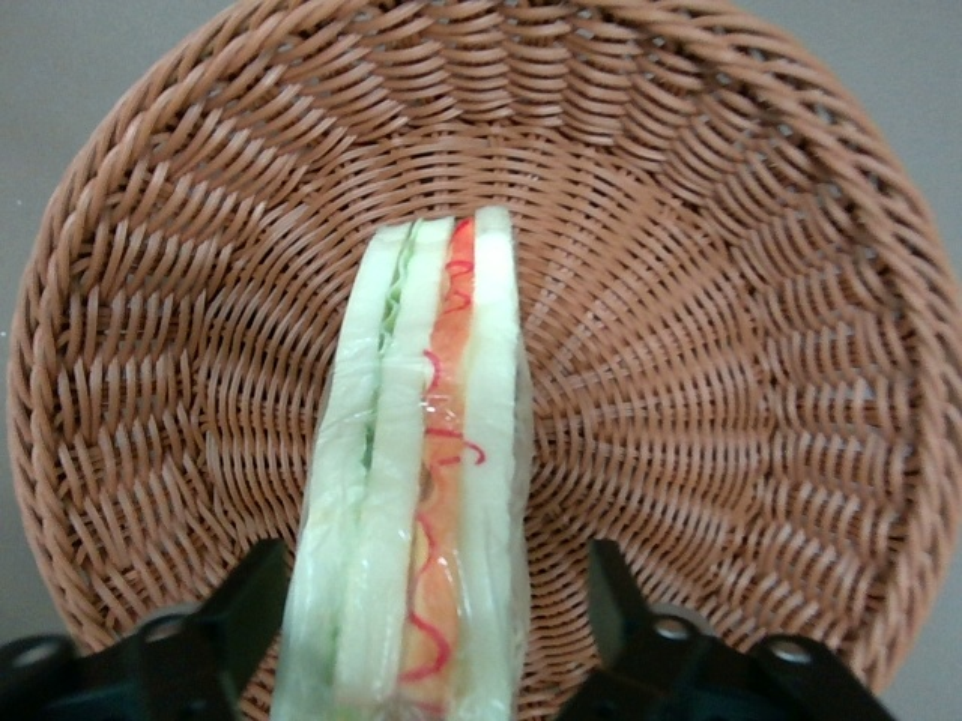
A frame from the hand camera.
The sandwich near [429, 497] sits 5 inches from the camera.
From the hand's current position, the basket near [722, 301] is to the right.
Relative to where the gripper currently aims, the sandwich near [429, 497] lies 0 inches left and 1 inch up.
In the camera picture, the vertical way to aim at the basket near [722, 301] is up.
The estimated depth of the basket near [722, 301] from the camera is 8 inches.
